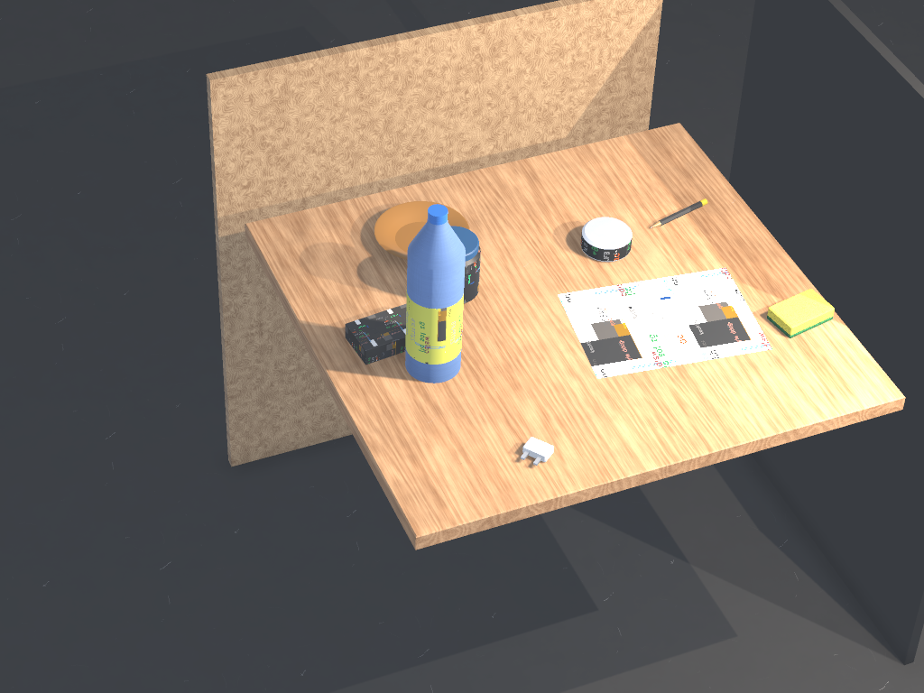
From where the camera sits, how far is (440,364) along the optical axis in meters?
3.36

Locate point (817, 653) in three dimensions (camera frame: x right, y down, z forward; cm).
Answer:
(64.6, 55.8, 391.7)

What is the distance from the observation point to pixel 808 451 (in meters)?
4.06

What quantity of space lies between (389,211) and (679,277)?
1.659 feet

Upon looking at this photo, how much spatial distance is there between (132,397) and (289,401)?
15.03 inches

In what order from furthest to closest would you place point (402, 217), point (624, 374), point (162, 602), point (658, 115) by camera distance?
point (658, 115)
point (162, 602)
point (402, 217)
point (624, 374)

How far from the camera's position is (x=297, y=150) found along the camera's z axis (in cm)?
377.9

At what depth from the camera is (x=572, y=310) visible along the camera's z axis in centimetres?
352.6

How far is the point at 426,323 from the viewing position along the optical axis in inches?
130.15

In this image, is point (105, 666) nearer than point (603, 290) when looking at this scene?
No

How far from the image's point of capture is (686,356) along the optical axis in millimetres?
3452

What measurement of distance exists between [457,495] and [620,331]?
1.505 feet

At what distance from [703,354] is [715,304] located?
4.96 inches

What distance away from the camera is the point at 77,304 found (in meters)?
4.56

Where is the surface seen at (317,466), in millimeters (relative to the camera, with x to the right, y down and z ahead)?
(-284, 234, 4231)

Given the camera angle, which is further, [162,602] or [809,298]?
[162,602]

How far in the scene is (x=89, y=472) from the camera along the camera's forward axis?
4199mm
